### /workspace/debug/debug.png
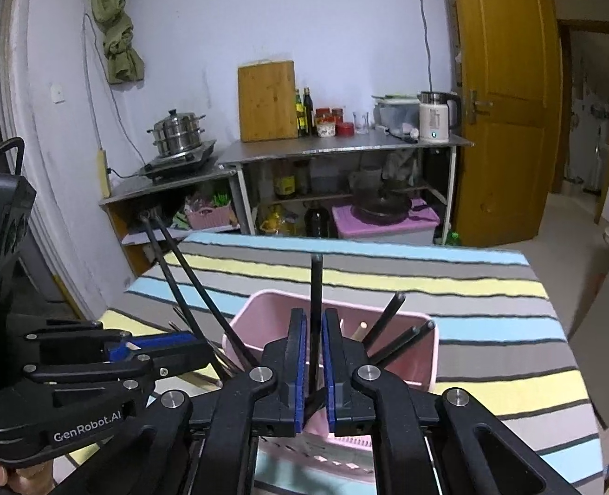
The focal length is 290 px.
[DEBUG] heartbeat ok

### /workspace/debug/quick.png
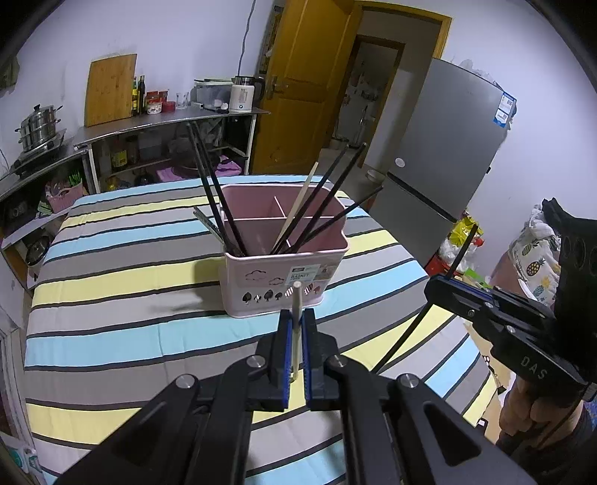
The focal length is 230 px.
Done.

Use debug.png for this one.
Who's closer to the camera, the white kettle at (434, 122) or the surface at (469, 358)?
The surface at (469, 358).
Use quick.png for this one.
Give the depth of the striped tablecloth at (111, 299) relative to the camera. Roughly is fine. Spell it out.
Twenty-five centimetres.
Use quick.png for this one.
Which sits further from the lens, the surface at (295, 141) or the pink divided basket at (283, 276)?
The surface at (295, 141).
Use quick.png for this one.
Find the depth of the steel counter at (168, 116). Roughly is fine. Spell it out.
Ninety-six centimetres.
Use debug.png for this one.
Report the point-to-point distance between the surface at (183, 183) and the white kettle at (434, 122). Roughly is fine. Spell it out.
One hundred fifteen centimetres.
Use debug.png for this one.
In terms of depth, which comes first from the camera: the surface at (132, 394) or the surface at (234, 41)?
The surface at (132, 394).
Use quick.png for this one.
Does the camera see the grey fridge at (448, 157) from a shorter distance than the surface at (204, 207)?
No.
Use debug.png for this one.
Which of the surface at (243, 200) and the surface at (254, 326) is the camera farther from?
The surface at (243, 200).
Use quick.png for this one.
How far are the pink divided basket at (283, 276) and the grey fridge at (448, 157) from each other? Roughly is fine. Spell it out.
One hundred twelve centimetres.
